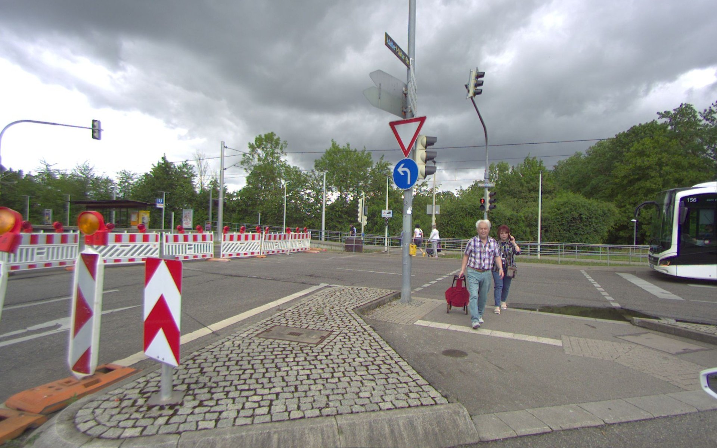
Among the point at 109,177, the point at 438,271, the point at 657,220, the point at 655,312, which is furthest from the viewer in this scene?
the point at 109,177

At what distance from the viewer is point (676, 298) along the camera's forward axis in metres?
8.18

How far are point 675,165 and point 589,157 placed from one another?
23.3 meters

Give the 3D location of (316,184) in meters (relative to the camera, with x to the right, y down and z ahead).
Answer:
(-5.55, -5.05, 45.92)

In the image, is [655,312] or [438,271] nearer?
[655,312]

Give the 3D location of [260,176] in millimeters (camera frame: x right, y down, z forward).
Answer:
(-14121, -6689, 51264)

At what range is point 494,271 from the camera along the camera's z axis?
18.1 feet

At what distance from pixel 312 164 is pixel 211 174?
1464cm

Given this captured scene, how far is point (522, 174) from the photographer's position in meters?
58.6

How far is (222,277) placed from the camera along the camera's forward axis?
9.75 metres

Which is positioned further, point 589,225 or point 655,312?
point 589,225

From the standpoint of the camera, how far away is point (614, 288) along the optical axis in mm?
9399

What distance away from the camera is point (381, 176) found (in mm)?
40157

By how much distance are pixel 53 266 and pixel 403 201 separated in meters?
33.7

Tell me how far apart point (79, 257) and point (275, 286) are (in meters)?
5.32

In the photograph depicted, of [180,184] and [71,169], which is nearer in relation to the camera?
[180,184]

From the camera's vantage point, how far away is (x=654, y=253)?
11.9 metres

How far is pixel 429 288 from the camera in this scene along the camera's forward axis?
29.1 ft

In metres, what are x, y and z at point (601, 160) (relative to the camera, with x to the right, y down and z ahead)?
(39.46, -10.39, 60.31)

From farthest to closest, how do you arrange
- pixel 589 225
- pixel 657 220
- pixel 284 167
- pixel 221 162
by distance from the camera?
pixel 284 167
pixel 589 225
pixel 221 162
pixel 657 220

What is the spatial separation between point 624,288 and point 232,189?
46.1 m

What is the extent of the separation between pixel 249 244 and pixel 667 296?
1971 centimetres

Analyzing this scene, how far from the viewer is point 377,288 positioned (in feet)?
25.3
